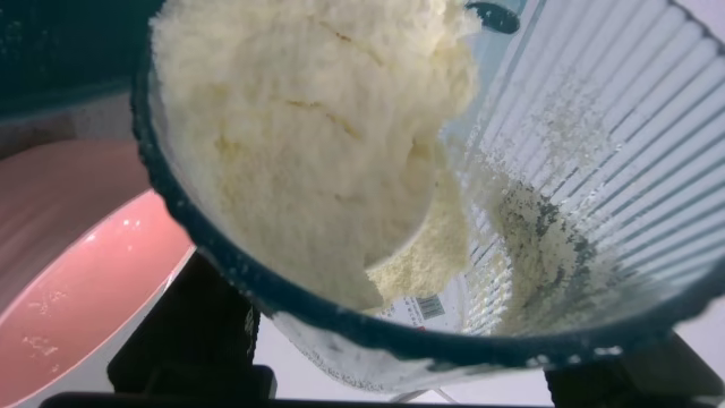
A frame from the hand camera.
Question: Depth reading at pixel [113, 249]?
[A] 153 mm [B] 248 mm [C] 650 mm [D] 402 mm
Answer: B

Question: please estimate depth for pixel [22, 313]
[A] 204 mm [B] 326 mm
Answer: A

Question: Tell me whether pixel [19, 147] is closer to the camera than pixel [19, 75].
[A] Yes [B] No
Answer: B

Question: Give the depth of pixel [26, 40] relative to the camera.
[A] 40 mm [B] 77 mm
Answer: B

